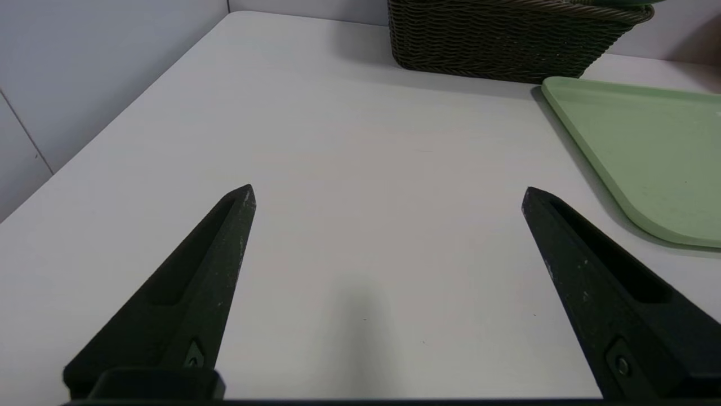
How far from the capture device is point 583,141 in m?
0.339

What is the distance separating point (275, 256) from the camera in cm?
22.1

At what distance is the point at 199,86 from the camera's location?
369 millimetres

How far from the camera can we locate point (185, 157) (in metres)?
0.284

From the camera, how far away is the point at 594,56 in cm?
41.6

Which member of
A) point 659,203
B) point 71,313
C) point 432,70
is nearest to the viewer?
point 71,313

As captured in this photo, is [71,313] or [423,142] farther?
[423,142]

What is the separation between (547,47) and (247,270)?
0.405m

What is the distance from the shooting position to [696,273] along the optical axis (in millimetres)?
242

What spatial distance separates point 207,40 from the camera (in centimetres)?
46.1

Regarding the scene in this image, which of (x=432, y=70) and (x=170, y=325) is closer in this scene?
(x=170, y=325)

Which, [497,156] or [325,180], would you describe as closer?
[325,180]

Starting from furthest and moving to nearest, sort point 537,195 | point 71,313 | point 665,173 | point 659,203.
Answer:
point 665,173 > point 659,203 > point 71,313 > point 537,195

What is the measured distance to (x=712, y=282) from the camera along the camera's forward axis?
238 millimetres

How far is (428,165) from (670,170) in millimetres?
230

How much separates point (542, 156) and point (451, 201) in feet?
0.400

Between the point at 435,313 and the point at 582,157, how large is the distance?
0.241m

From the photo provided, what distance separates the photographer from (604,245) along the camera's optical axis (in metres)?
0.092

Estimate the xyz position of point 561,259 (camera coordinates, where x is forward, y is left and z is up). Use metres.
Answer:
(0.101, -0.057, -0.015)

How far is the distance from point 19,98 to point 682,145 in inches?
22.50

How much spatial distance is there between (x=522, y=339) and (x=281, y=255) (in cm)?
14.5

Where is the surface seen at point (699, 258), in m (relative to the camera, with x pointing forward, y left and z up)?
(0.252, -0.238, -0.037)

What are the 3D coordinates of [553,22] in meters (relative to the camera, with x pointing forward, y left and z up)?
(0.377, -0.204, 0.192)
